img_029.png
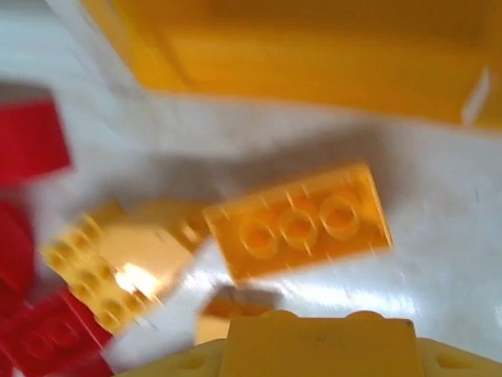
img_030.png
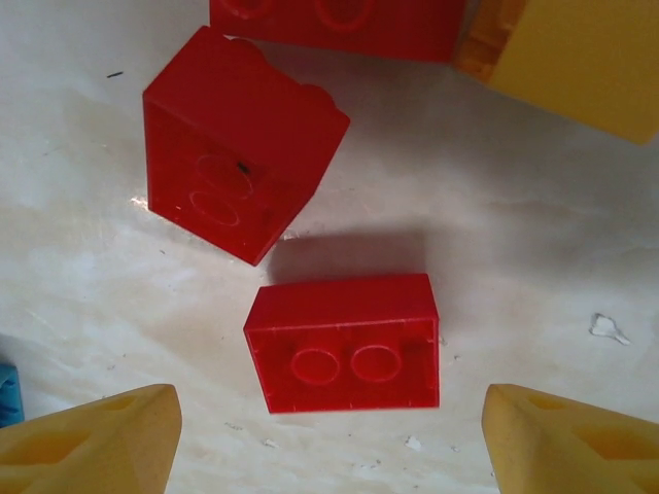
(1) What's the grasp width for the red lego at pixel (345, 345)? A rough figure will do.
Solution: Close to 48 mm.
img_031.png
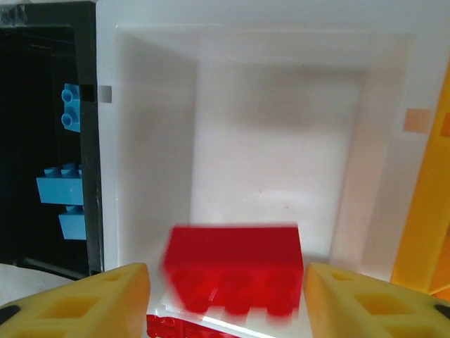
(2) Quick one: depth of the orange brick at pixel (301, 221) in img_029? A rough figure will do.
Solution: 176 mm or so.
